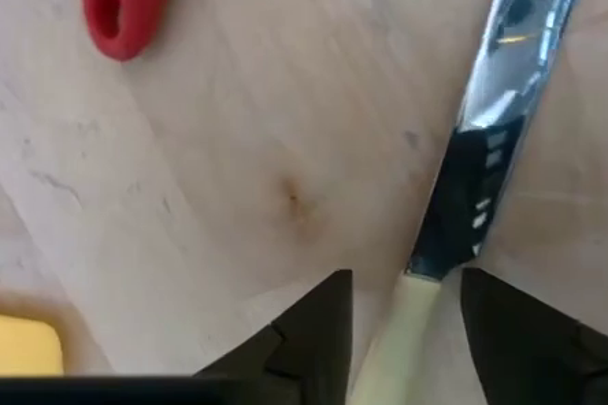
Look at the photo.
The TCP must translate sideways to align with the cream-handled knife located at column 473, row 196, by 1.4cm right.
As far as I can tell, the cream-handled knife located at column 473, row 196 is 10.0cm from the camera.
